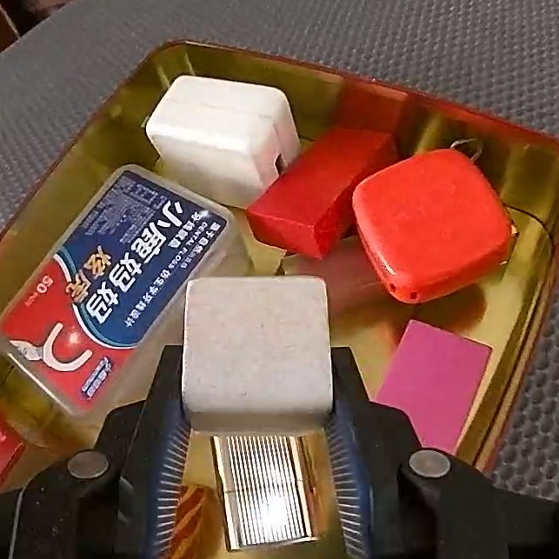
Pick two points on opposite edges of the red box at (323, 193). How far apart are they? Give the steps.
Actual size: about 6.1 cm
Edges: (272, 246), (384, 131)
Apparent size = sqrt((384 - 272)^2 + (246 - 131)^2) = 161 px
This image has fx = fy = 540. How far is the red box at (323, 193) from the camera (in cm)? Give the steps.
Depth = focal length * actual size / apparent size = 540 * 6.1 / 161 = 20.5 cm
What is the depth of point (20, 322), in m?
0.181
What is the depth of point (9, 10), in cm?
63.9
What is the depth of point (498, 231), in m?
0.156
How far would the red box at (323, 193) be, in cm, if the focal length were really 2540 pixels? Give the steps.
Depth = focal length * actual size / apparent size = 2540 * 6.1 / 161 = 96.2 cm
